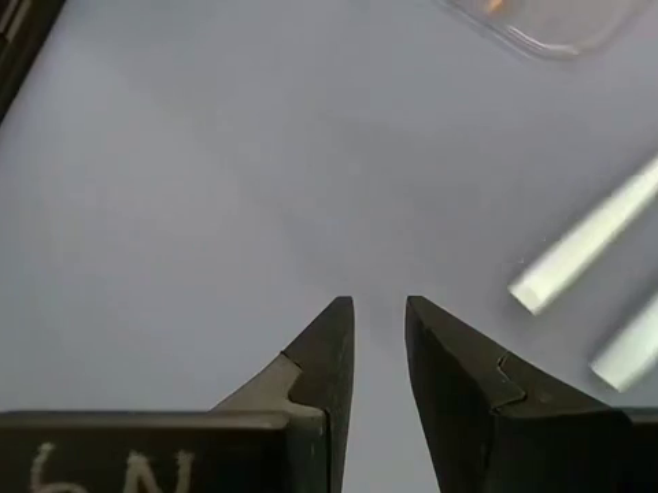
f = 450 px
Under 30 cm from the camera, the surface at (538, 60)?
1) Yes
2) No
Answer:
1) Yes
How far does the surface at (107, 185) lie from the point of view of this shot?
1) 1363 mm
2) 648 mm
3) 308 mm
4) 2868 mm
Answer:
3) 308 mm
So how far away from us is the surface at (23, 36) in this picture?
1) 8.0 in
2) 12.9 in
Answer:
2) 12.9 in
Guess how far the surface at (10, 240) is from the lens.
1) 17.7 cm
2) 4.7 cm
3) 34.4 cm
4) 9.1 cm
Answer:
3) 34.4 cm
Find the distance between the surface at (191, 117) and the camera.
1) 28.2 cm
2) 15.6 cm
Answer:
1) 28.2 cm
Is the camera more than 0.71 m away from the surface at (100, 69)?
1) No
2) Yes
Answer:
1) No
